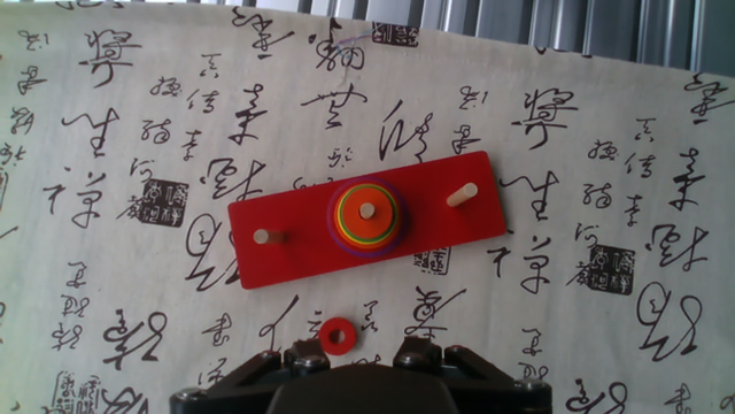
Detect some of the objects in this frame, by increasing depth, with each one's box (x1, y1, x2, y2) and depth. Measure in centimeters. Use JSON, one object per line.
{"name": "colorful stacked rings", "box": [327, 178, 403, 258], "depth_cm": 30.2}
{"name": "red wooden peg board", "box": [229, 152, 506, 289], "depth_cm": 34.0}
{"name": "small red ring", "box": [318, 317, 356, 355], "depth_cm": 34.2}

